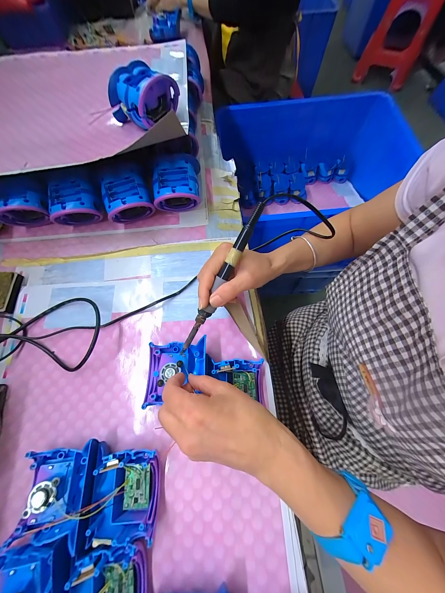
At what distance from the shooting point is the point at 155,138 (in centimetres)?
28.9

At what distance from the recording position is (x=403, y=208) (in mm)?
233

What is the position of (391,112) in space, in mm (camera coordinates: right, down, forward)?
(593, -647, 706)

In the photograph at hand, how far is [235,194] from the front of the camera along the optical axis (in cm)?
41.8

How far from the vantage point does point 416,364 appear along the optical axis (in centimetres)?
16.8

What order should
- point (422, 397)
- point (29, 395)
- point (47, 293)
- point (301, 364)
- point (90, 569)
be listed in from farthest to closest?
1. point (301, 364)
2. point (47, 293)
3. point (29, 395)
4. point (90, 569)
5. point (422, 397)

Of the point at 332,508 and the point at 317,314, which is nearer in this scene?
the point at 332,508

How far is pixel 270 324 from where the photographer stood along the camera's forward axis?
1067mm

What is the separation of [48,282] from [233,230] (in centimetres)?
34.1

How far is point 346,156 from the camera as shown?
78.2 centimetres

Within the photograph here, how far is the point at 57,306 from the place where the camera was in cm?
33.0

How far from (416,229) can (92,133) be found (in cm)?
49.7

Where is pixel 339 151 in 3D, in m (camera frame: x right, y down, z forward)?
(0.452, -0.561, 0.774)

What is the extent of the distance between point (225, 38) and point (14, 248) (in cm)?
85.7

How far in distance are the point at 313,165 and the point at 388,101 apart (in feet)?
0.904

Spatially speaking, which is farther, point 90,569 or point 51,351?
point 51,351

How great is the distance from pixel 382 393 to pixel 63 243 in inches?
20.74

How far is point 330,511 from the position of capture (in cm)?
16.7

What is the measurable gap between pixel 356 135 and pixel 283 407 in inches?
37.90

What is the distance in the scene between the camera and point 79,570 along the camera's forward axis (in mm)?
204

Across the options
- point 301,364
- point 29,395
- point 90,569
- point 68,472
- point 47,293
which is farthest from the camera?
point 301,364

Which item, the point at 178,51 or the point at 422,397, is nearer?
the point at 422,397

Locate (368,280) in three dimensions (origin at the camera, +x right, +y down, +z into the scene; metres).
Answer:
(0.165, -0.018, 0.226)
